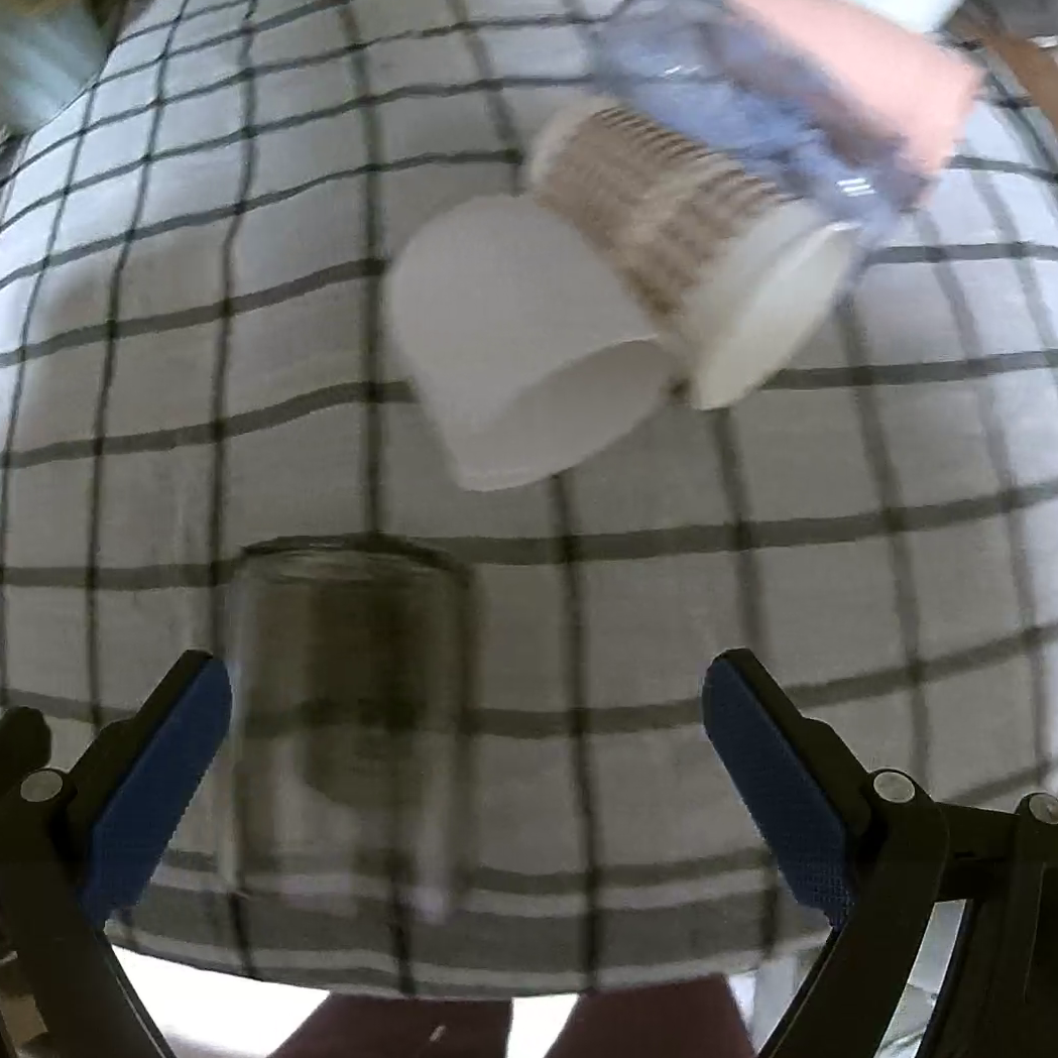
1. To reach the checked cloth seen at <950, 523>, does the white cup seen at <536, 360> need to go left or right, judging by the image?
Right
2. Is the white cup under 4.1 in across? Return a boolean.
True
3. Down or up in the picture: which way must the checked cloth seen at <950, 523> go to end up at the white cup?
Up
